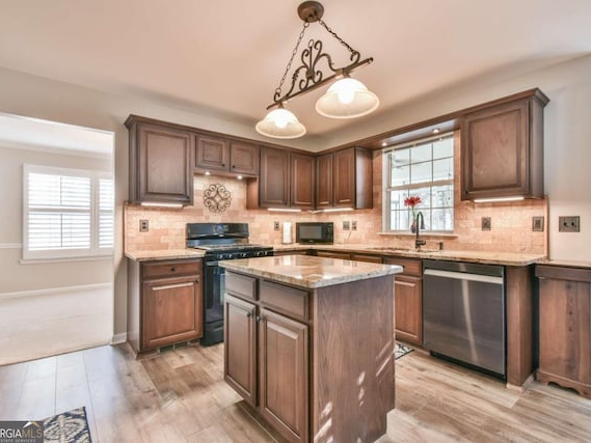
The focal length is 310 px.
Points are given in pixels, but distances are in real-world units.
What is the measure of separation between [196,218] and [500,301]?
129 inches

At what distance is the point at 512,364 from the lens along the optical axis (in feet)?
7.40

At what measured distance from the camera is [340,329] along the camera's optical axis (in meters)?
1.59

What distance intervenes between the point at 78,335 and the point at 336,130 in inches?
162

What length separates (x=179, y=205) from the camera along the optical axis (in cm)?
365

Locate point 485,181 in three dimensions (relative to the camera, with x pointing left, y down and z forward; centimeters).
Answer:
(-170, -36, 272)

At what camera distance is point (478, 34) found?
2.23 metres

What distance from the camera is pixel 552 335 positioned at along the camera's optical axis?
228 cm

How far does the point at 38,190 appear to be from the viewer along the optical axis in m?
5.56

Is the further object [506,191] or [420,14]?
[506,191]

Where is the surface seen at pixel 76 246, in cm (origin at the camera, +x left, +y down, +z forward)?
(398, 45, 590)

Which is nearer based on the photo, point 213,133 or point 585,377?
point 585,377

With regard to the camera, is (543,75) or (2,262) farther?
(2,262)

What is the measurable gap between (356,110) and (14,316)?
4992mm

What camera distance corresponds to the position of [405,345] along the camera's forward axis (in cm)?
307

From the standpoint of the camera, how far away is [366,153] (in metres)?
4.18

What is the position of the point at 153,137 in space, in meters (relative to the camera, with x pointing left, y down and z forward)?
(1.48, -0.88, 3.34)

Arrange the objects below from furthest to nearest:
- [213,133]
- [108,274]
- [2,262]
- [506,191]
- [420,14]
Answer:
[108,274] → [2,262] → [213,133] → [506,191] → [420,14]

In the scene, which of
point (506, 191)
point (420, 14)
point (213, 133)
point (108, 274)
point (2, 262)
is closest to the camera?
point (420, 14)

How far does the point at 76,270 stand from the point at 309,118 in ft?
16.5

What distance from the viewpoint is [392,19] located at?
2.09 metres

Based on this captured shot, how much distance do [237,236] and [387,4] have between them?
121 inches

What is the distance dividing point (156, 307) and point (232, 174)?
178 centimetres
